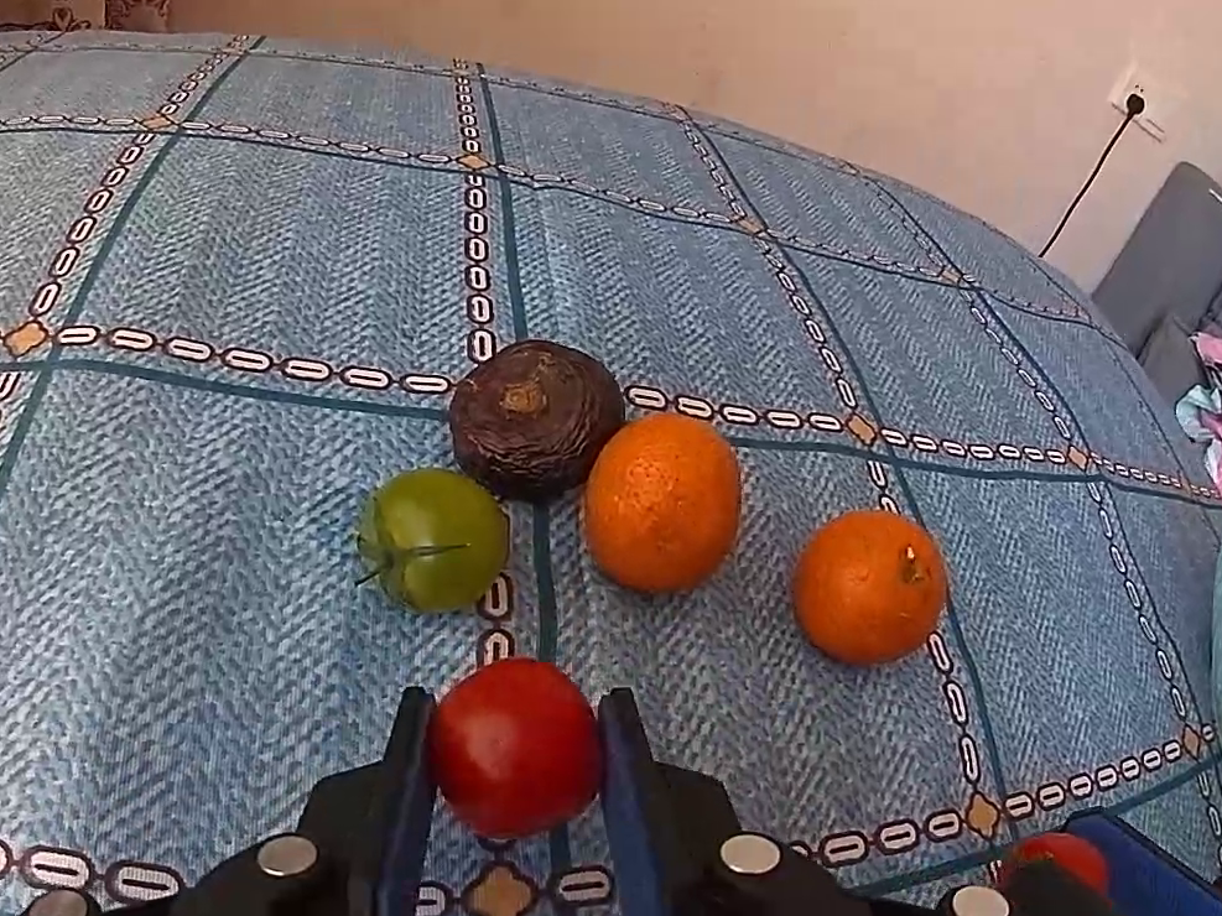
- What gripper opening do I need for the green fruit at [433, 535], in cm?
- 3.0 cm
- Can you measure the dark brown fruit at [536, 412] to the green fruit at [433, 535], in cm?
- 4.5 cm
- Which one's nearer, the green fruit at [433, 535] or the dark brown fruit at [536, 412]?
- The green fruit
